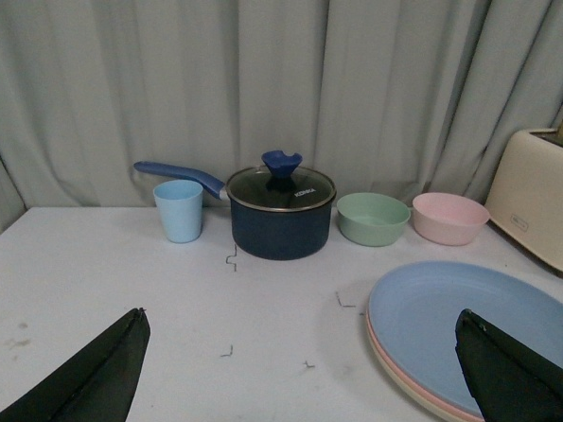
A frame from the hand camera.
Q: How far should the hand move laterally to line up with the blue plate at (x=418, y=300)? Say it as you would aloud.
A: Nineteen centimetres right.
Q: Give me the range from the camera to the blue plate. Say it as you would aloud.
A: Forty-seven centimetres.
